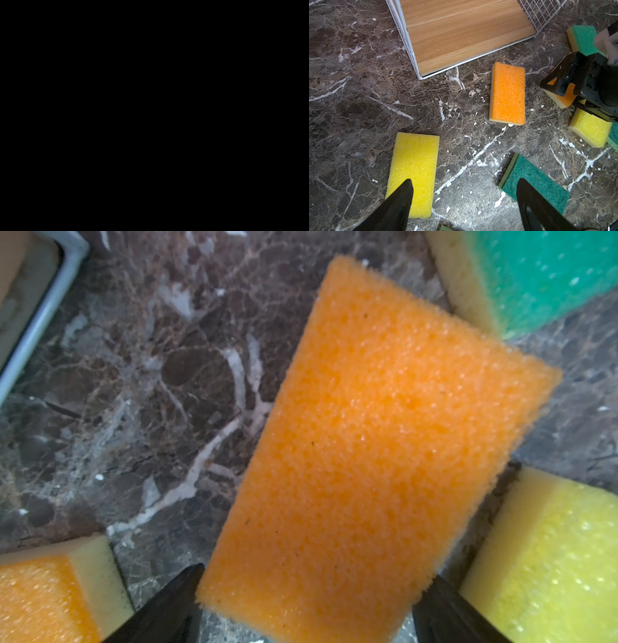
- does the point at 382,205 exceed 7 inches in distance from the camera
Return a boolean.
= false
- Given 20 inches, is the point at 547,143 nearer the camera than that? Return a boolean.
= true
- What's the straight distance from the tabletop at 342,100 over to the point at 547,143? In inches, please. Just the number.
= 15.8
